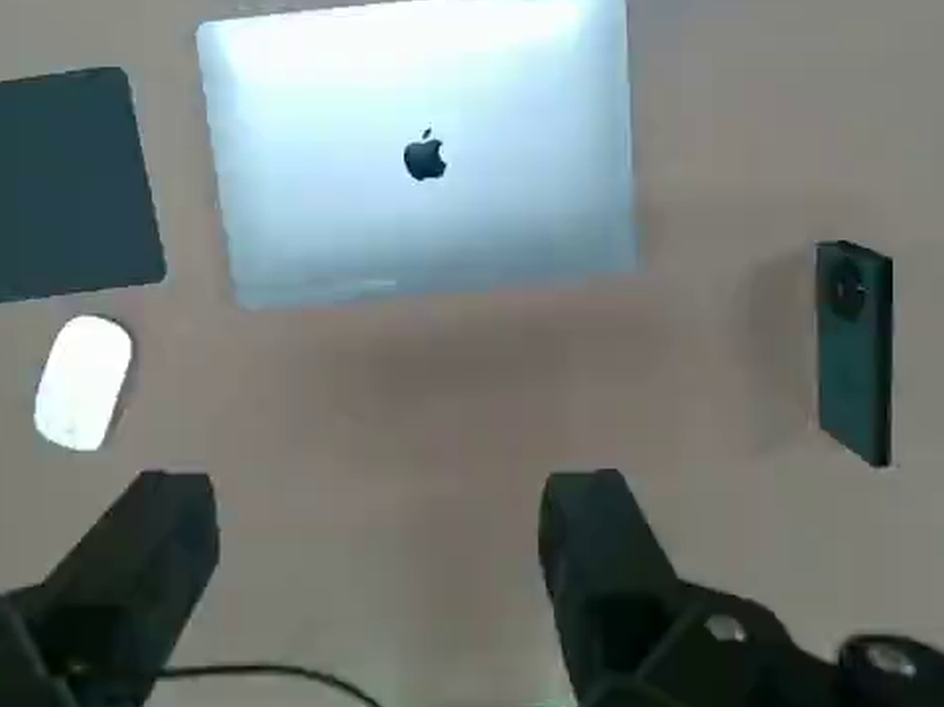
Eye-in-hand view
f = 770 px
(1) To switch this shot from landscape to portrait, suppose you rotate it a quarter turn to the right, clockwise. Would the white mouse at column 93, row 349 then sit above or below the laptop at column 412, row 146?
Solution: above
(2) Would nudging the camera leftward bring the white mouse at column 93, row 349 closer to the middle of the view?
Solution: yes
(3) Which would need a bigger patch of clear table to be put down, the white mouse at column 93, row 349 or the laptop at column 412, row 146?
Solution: the laptop
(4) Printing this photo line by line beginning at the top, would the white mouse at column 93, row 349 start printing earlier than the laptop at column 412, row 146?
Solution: no
